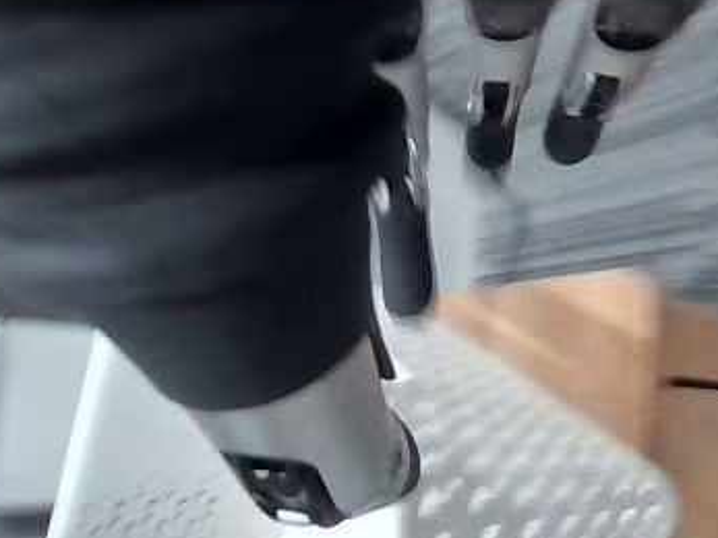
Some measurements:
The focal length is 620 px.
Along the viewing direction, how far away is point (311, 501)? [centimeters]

The depth is 14.0 cm.

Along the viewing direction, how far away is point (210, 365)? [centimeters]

The depth is 10.9 cm.

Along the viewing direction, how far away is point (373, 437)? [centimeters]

The depth is 13.8 cm.

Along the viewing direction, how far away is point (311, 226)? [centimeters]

The depth is 9.6 cm.

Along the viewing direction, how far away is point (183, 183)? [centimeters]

The depth is 8.3 cm.

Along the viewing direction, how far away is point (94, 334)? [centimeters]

The depth is 82.8 cm.

